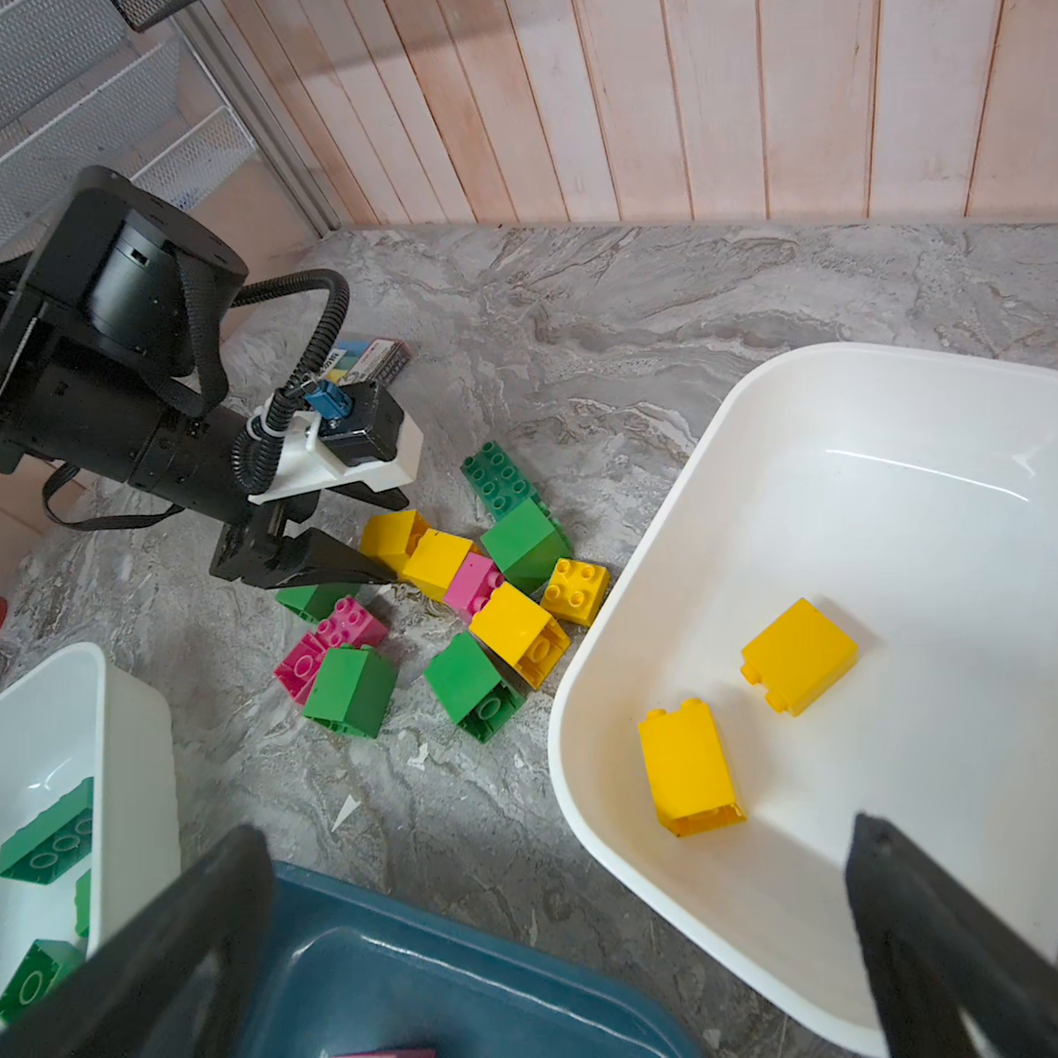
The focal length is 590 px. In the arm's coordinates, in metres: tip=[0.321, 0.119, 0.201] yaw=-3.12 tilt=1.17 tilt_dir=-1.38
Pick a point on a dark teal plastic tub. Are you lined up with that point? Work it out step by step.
Dark teal plastic tub: pixel (378, 975)
Going straight down, the gripper lands at: (687, 931)
Gap right in the image ≈ -0.155 m
Gap up in the image ≈ -0.005 m
Image right, in the arm's axes = (cos(yaw), sin(yaw)) = (cos(-3.12), sin(-3.12)) = (-1.000, -0.022)
Image up, in the arm's axes = (-sin(yaw), cos(yaw)) = (0.022, -1.000)
Move = gap right × image right + gap up × image up = -0.155 × (-1.000, -0.022) + (-0.005) × (0.022, -1.000) = (0.155, 0.008) m
Target = tip + move = (0.321, 0.119) + (0.155, 0.008) = (0.476, 0.127) m
Distance to move = √(0.155² + 0.008²) = 0.155 m
Lined up (within 0.02 m)? 0.155 ≥ 0.02, so no
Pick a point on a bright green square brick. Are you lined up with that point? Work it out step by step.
Bright green square brick: pixel (355, 677)
Going straight down, the gripper lands at: (687, 931)
Gap right in the image ≈ -0.176 m
Gap up in the image ≈ 0.123 m
Image right, in the arm's axes = (cos(yaw), sin(yaw)) = (cos(-3.12), sin(-3.12)) = (-1.000, -0.022)
Image up, in the arm's axes = (-sin(yaw), cos(yaw)) = (0.022, -1.000)
Move = gap right × image right + gap up × image up = -0.176 × (-1.000, -0.022) + 0.123 × (0.022, -1.000) = (0.179, -0.119) m
Target = tip + move = (0.321, 0.119) + (0.179, -0.119) = (0.500, 0.000) m
Distance to move = √(0.179² + (-0.119)²) = 0.215 m
Lined up (within 0.02 m)? 0.215 ≥ 0.02, so no
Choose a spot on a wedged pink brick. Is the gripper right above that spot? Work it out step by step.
Wedged pink brick: pixel (479, 575)
Going straight down, the gripper lands at: (687, 931)
Gap right in the image ≈ -0.102 m
Gap up in the image ≈ 0.168 m
Image right, in the arm's axes = (cos(yaw), sin(yaw)) = (cos(-3.12), sin(-3.12)) = (-1.000, -0.022)
Image up, in the arm's axes = (-sin(yaw), cos(yaw)) = (0.022, -1.000)
Move = gap right × image right + gap up × image up = -0.102 × (-1.000, -0.022) + 0.168 × (0.022, -1.000) = (0.106, -0.166) m
Target = tip + move = (0.321, 0.119) + (0.106, -0.166) = (0.427, -0.047) m
Distance to move = √(0.106² + (-0.166)²) = 0.197 m
Lined up (within 0.02 m)? 0.197 ≥ 0.02, so no
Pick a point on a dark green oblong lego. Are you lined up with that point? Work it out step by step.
Dark green oblong lego: pixel (49, 843)
Going straight down, the gripper lands at: (687, 931)
Gap right in the image ≈ -0.384 m
Gap up in the image ≈ 0.060 m
Image right, in the arm's axes = (cos(yaw), sin(yaw)) = (cos(-3.12), sin(-3.12)) = (-1.000, -0.022)
Image up, in the arm's axes = (-sin(yaw), cos(yaw)) = (0.022, -1.000)
Move = gap right × image right + gap up × image up = -0.384 × (-1.000, -0.022) + 0.060 × (0.022, -1.000) = (0.385, -0.052) m
Target = tip + move = (0.321, 0.119) + (0.385, -0.052) = (0.706, 0.067) m
Distance to move = √(0.385² + (-0.052)²) = 0.388 m
Lined up (within 0.02 m)? 0.388 ≥ 0.02, so no
